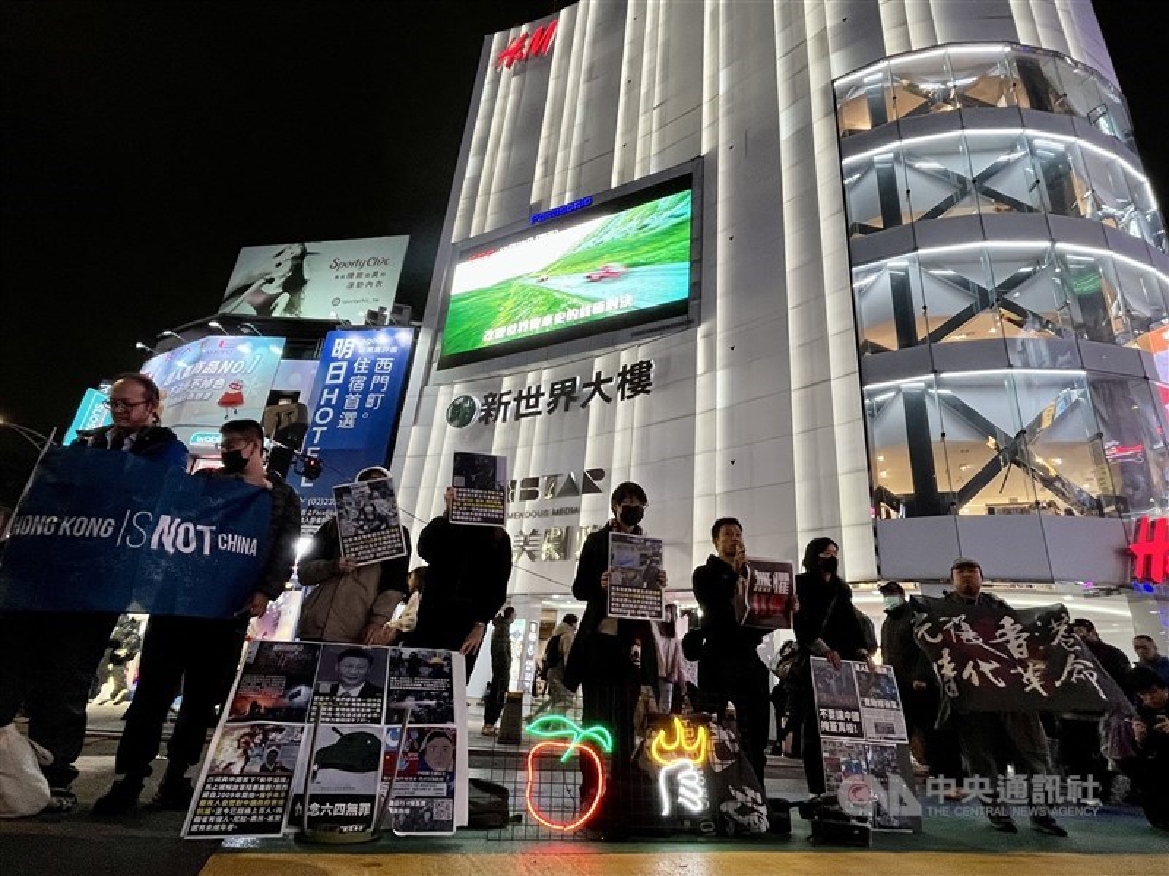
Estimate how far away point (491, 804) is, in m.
2.566
